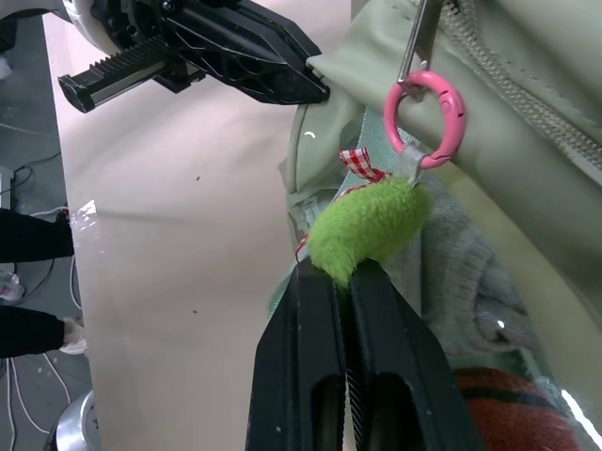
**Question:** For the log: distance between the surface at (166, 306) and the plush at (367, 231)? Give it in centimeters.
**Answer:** 20.2 cm

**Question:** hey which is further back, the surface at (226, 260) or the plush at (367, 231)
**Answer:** The surface at (226, 260)

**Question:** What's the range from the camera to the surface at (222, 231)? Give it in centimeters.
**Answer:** 25.7 cm

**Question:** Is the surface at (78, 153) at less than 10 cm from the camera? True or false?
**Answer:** False

